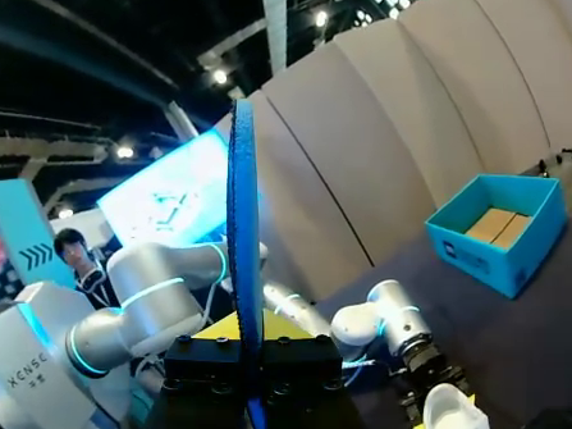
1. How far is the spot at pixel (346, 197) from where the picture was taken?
Around 1990 millimeters.
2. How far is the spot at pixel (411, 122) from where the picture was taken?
Around 1774 millimeters.
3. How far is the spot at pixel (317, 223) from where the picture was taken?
Around 2106 millimeters.
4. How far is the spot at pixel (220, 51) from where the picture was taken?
Around 4065 millimeters.
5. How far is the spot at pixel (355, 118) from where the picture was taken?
Around 1807 millimeters.
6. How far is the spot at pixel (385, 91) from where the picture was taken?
Around 1722 millimeters.
